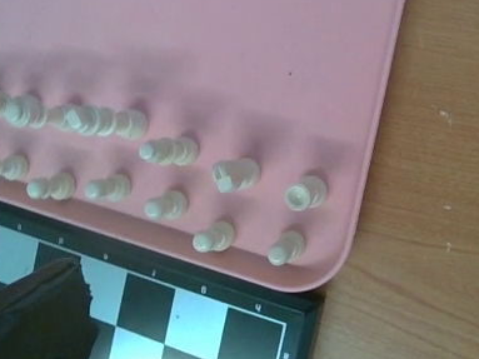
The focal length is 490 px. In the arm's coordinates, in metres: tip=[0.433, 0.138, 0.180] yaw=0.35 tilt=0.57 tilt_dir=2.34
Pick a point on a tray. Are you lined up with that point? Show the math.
Tray: pixel (221, 0)
Going straight down, the gripper lands at: (390, 208)
Gap right in the image ≈ -0.096 m
Gap up in the image ≈ 0.117 m
Image right, in the arm's axes = (cos(yaw), sin(yaw)) = (cos(0.35), sin(0.35)) = (0.939, 0.343)
Image up, in the arm's axes = (-sin(yaw), cos(yaw)) = (-0.343, 0.939)
Move = gap right × image right + gap up × image up = -0.096 × (0.939, 0.343) + 0.117 × (-0.343, 0.939) = (-0.130, 0.077) m
New position = tip + move = (0.433, 0.138) + (-0.130, 0.077) = (0.303, 0.215) m
Distance to move = √((-0.130)² + 0.077²) = 0.151 m
Lined up (within 0.02 m)? 0.151 ≥ 0.02, so no
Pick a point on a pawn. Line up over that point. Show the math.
Pawn: pixel (214, 240)
Going straight down, the gripper lands at: (390, 208)
Gap right in the image ≈ -0.089 m
Gap up in the image ≈ -0.017 m
Image right, in the arm's axes = (cos(yaw), sin(yaw)) = (cos(0.35), sin(0.35)) = (0.939, 0.343)
Image up, in the arm's axes = (-sin(yaw), cos(yaw)) = (-0.343, 0.939)
Move = gap right × image right + gap up × image up = -0.089 × (0.939, 0.343) + (-0.017) × (-0.343, 0.939) = (-0.078, -0.046) m
New position = tip + move = (0.433, 0.138) + (-0.078, -0.046) = (0.355, 0.092) m
Distance to move = √((-0.078)² + (-0.046)²) = 0.091 m
Lined up to begin with (within 0.02 m)? 0.091 ≥ 0.02, so no
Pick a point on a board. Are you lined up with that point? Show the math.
Board: pixel (196, 344)
Going straight down, the gripper lands at: (390, 208)
Gap right in the image ≈ -0.103 m
Gap up in the image ≈ -0.074 m
Image right, in the arm's axes = (cos(yaw), sin(yaw)) = (cos(0.35), sin(0.35)) = (0.939, 0.343)
Image up, in the arm's axes = (-sin(yaw), cos(yaw)) = (-0.343, 0.939)
Move = gap right × image right + gap up × image up = -0.103 × (0.939, 0.343) + (-0.074) × (-0.343, 0.939) = (-0.071, -0.105) m
New position = tip + move = (0.433, 0.138) + (-0.071, -0.105) = (0.362, 0.033) m
Distance to move = √((-0.071)² + (-0.105)²) = 0.127 m
Lined up (within 0.02 m)? 0.127 ≥ 0.02, so no
